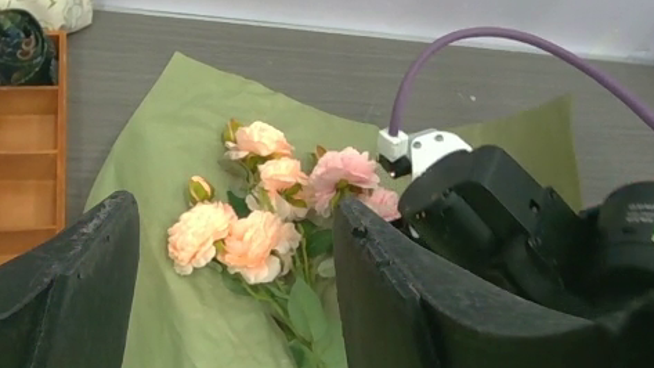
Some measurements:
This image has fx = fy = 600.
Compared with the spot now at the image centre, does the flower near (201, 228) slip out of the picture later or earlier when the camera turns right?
earlier
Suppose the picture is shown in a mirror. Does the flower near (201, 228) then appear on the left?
no
